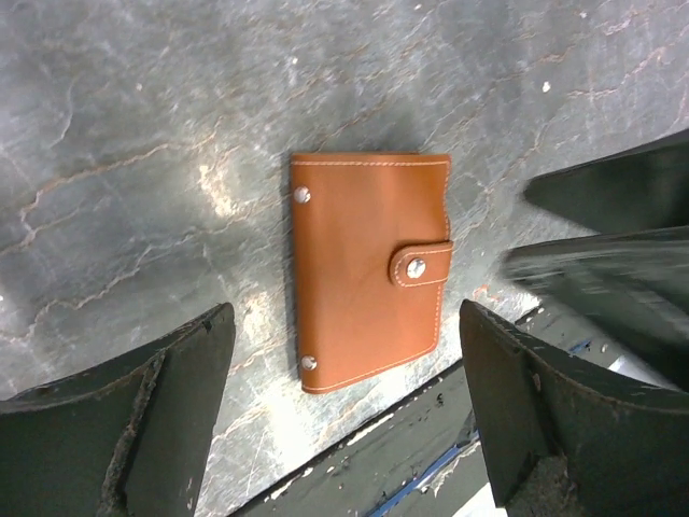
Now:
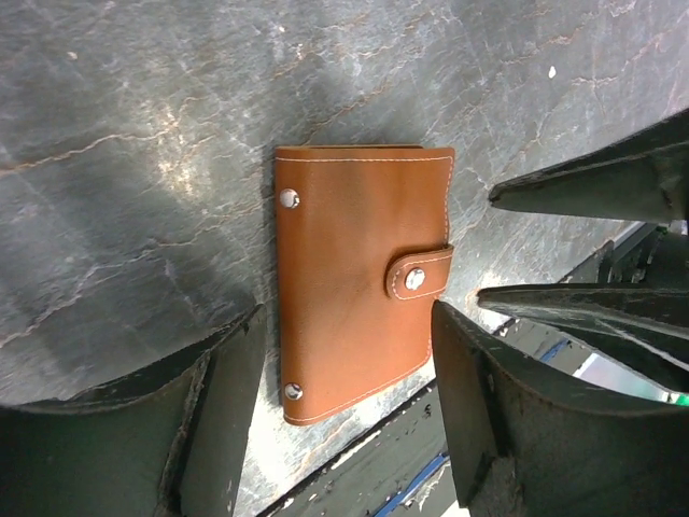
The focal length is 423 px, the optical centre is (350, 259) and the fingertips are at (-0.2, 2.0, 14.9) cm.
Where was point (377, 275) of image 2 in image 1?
[381, 263]
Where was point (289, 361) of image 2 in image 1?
[304, 337]
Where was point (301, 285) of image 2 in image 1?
[313, 271]
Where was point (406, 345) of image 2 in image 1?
[412, 329]
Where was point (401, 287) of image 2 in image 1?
[403, 274]
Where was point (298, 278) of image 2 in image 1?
[310, 264]
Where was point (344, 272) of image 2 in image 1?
[351, 260]
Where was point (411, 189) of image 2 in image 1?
[410, 189]
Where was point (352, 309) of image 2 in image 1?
[359, 293]
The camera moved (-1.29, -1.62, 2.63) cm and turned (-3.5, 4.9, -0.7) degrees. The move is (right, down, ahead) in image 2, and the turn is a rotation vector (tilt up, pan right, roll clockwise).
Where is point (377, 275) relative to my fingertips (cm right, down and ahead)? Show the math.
Match in image 1: (381, 263)
Lens distortion: small
Corrected for the turn = (381, 263) rotated by (3.5, -4.9, 0.7) degrees = (345, 237)
Parallax in y = 237 - 275 = -38 px
Pixels from centre = 237 - 259 = -22 px
Depth = (focal length * move down - pixels from centre * move ahead) / parallax = (423 * (-1.62) - (-22) * 2.63) / (-38) = (-685.26 - (-57.86)) / (-38) = -627.4 / (-38) = 16.5 cm
Right of the camera = (x - centre x) * depth / focal length = (377 - 350) * 16.5 / 423 = 1.1 cm
Down from the camera = (y - centre y) * depth / focal length = (275 - 259) * 16.5 / 423 = 0.6 cm
Offset = (right, down, depth) - fingertips = (1.1, 0.6, 16.5) - (-0.2, 2.0, 14.9) = (1.3, -1.4, 1.6) cm
Would closing now pinch that exact spot? no
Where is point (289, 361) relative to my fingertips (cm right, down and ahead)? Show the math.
Match in image 1: (304, 337)
Lens distortion: small
Corrected for the turn = (304, 337) rotated by (3.5, -4.9, 0.7) degrees = (267, 311)
Parallax in y = 311 - 361 = -50 px
Pixels from centre = 311 - 259 = 52 px
Depth = (focal length * move down - pixels from centre * move ahead) / parallax = (423 * (-1.62) - 52 * 2.63) / (-50) = (-685.26 - 136.76) / (-50) = -822.02 / (-50) = 16.4 cm
Right of the camera = (x - centre x) * depth / focal length = (289 - 350) * 16.4 / 423 = -2.4 cm
Down from the camera = (y - centre y) * depth / focal length = (361 - 259) * 16.4 / 423 = 4.0 cm
Offset = (right, down, depth) - fingertips = (-2.4, 4.0, 16.4) - (-0.2, 2.0, 14.9) = (-2.2, 2.0, 1.5) cm
Would closing now pinch that exact spot? no
